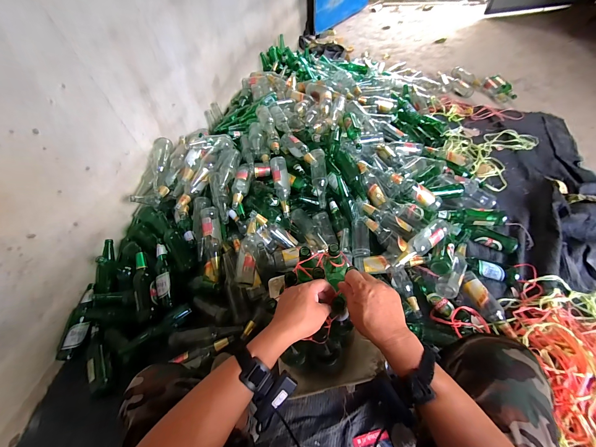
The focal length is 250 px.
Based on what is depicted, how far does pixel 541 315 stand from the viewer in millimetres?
830

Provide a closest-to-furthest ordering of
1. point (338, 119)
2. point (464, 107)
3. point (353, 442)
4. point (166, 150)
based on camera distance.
1. point (353, 442)
2. point (166, 150)
3. point (338, 119)
4. point (464, 107)

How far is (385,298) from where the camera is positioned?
0.415m

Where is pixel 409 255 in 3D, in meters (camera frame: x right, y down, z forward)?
(0.391, 0.111, 0.879)

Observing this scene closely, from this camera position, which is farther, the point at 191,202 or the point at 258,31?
the point at 258,31

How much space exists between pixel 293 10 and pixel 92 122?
2.105 m

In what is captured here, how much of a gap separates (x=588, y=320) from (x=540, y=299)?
0.463ft

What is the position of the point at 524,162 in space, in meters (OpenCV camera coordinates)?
(1.180, -0.316, 1.309)

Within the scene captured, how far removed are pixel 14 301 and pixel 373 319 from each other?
104.8 cm

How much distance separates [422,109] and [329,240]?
1.160 m

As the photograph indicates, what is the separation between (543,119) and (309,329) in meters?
1.998

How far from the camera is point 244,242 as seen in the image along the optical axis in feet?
3.104

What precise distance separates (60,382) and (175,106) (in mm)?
1174

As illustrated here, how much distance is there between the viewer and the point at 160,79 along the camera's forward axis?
43.05 inches

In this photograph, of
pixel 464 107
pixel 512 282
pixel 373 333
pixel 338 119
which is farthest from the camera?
pixel 464 107

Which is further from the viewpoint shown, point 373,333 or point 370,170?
point 370,170

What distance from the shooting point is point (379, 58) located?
7.054 feet

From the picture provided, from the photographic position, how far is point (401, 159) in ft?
3.974

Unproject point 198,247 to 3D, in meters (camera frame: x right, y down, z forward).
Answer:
(-0.395, 0.096, 0.996)

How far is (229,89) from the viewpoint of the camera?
5.141 feet

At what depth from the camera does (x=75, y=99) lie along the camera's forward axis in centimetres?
82.1

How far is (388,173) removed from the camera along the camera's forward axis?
106.1cm

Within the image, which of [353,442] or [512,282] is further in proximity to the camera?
[512,282]
